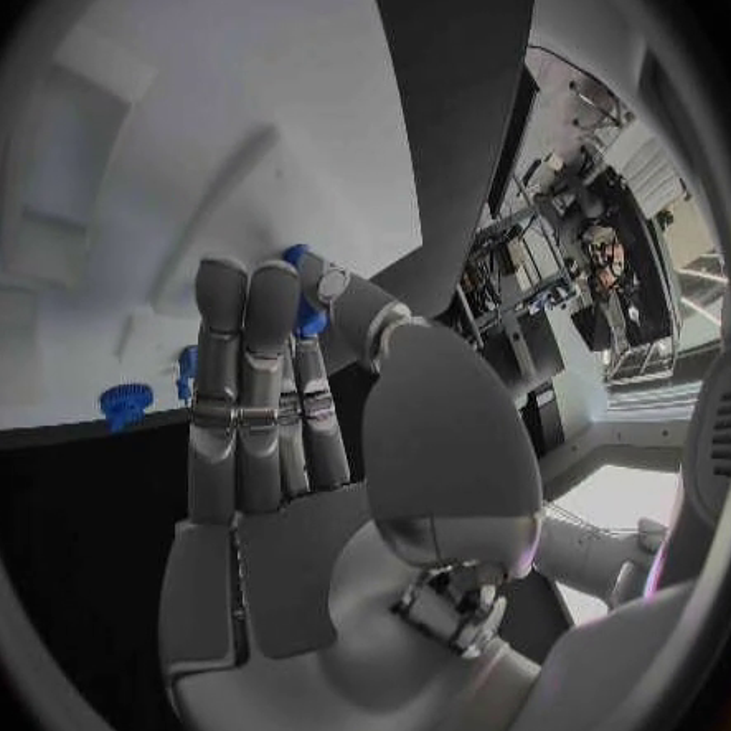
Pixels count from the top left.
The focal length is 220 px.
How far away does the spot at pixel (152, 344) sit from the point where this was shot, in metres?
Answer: Around 0.120 m.
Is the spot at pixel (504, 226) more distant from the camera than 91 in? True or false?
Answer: false
